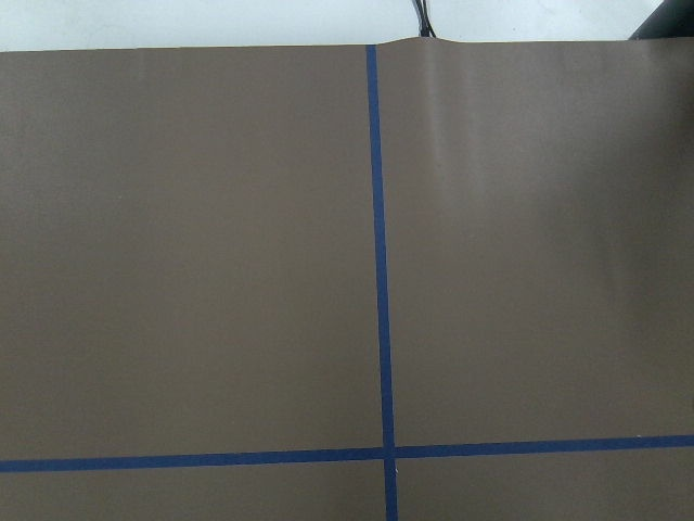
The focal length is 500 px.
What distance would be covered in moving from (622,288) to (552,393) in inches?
4.82

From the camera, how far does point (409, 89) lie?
509 millimetres

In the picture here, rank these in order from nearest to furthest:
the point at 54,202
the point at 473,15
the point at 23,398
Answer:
1. the point at 23,398
2. the point at 54,202
3. the point at 473,15

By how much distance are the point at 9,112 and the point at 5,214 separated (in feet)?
0.345

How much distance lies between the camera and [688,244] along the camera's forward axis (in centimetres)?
48.7

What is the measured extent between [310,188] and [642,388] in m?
0.362

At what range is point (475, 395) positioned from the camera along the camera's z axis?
0.459m

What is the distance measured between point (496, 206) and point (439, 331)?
13.4 cm

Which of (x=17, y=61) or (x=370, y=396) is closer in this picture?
(x=370, y=396)

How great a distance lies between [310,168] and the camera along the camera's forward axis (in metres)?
0.493

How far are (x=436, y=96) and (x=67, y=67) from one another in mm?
374

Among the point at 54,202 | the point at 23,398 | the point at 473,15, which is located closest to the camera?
the point at 23,398

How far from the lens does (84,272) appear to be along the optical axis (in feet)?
1.548

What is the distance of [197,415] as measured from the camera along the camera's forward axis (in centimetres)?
45.2

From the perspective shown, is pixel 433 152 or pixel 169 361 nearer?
pixel 169 361

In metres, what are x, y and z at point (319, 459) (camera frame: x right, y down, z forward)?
(-0.025, 0.175, 0.448)

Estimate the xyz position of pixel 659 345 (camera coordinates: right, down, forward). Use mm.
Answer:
(293, 78, 470)

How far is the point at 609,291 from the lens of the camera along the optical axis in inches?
18.81

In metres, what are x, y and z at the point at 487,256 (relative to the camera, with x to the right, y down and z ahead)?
(0.134, -0.006, 0.481)

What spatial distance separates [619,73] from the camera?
0.516 meters

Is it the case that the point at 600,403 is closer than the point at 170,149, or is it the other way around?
the point at 600,403

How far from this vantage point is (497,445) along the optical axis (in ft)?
1.483

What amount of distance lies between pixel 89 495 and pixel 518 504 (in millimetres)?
377
